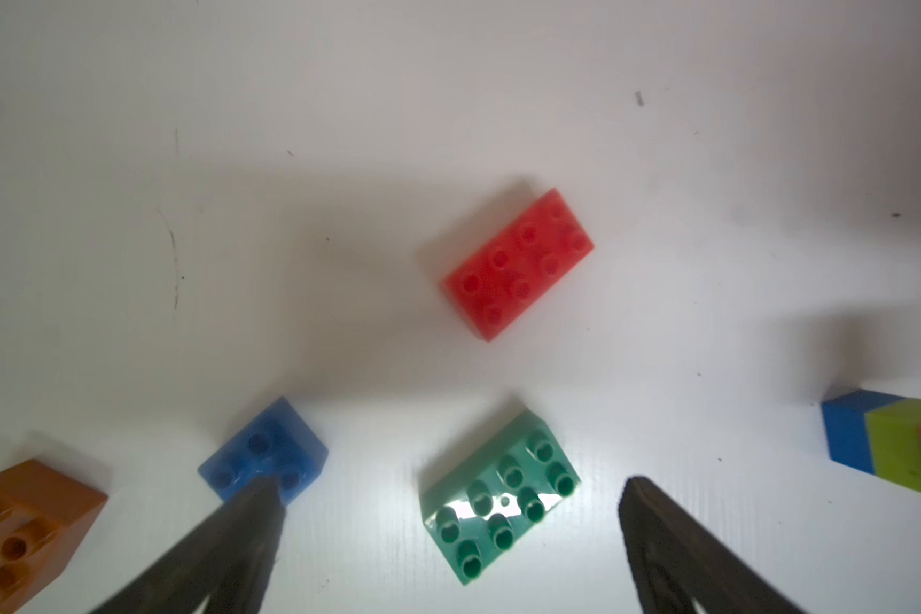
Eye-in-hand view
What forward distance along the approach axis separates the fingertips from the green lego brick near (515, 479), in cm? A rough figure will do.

around 4 cm

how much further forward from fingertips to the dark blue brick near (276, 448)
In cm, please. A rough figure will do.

around 3 cm

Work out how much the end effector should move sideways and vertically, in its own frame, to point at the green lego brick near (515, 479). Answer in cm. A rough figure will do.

3 cm to the right and 4 cm down

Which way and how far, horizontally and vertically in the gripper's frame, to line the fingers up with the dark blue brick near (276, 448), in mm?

64 mm to the left and 20 mm down

